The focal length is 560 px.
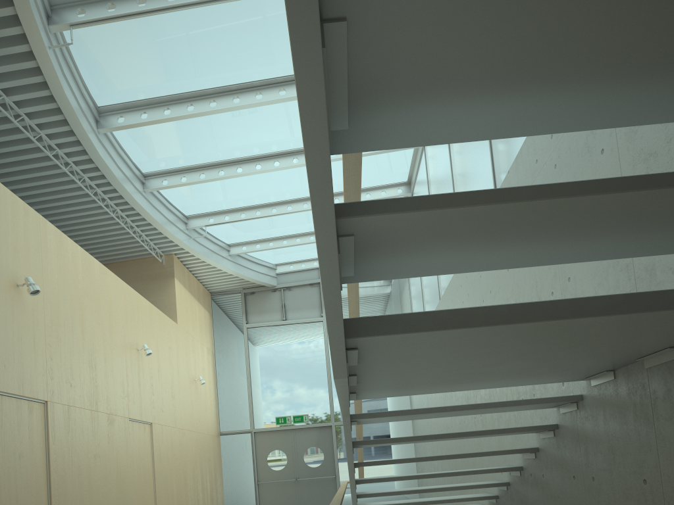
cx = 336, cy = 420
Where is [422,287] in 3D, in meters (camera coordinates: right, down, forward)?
(1.57, -2.45, 10.33)

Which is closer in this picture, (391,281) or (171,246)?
(171,246)

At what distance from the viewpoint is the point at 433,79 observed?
3.61 feet

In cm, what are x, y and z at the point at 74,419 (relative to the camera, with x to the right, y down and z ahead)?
(-305, -1, 649)

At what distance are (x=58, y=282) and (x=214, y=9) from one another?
3.38m

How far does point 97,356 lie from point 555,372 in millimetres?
6018

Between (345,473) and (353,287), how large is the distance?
9.99m

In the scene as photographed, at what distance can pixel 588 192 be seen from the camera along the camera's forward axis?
1315 mm

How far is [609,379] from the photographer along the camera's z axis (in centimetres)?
322

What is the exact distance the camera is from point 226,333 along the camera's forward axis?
45.7 feet

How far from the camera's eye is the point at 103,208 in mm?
8800

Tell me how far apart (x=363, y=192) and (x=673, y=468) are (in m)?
9.18

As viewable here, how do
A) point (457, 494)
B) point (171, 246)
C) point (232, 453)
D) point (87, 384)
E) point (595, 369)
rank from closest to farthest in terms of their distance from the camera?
point (595, 369) → point (87, 384) → point (457, 494) → point (171, 246) → point (232, 453)

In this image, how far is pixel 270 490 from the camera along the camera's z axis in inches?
536

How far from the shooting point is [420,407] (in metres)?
11.7

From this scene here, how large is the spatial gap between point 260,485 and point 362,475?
617 cm

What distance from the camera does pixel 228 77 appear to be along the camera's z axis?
22.8 feet

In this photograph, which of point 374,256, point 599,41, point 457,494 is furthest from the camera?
point 457,494

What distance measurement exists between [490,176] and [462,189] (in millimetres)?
1245

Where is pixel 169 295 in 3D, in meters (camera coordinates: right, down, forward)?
(-3.29, -2.44, 10.98)

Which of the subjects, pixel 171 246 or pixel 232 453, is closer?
pixel 171 246

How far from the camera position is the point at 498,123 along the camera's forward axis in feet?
4.15

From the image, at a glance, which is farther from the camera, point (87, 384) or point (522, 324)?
point (87, 384)
